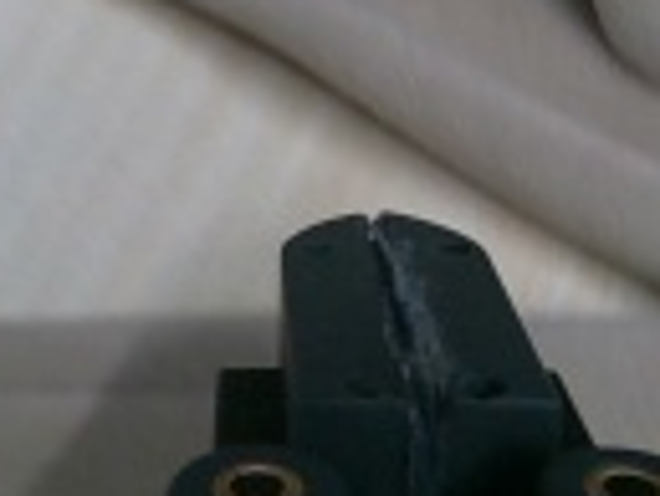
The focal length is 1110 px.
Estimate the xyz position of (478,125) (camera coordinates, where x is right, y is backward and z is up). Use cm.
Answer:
(1.8, -13.7, 1.5)

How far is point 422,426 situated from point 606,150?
0.227ft

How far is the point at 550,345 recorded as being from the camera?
0.401ft

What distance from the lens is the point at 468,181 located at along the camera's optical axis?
0.470 ft

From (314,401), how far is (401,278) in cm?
1.9

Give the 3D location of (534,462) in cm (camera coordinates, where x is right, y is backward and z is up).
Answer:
(1.4, -8.0, -1.5)

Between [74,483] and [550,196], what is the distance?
6.6 cm

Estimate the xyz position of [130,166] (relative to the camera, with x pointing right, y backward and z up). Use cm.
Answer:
(-2.5, -13.5, 1.0)

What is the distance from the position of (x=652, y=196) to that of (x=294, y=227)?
44mm

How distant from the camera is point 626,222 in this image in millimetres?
138

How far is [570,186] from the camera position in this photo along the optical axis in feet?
0.452

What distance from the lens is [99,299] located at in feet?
0.417

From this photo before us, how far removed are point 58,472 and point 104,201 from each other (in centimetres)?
3.3

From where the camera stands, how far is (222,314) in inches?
5.09

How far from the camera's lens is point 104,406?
0.122 meters

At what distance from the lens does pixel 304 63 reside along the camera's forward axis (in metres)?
0.140

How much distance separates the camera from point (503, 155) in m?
0.137
